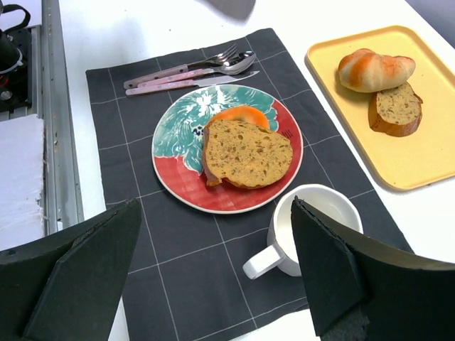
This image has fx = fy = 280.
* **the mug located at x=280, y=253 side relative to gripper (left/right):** Right.
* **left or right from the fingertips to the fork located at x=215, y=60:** Left.
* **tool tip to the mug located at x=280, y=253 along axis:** 0.026 metres.
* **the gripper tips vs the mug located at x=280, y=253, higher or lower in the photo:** Higher.
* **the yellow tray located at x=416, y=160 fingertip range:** 0.392 metres.
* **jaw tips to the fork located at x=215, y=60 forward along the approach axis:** 0.383 metres.
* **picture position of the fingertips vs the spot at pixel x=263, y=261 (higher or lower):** Higher.
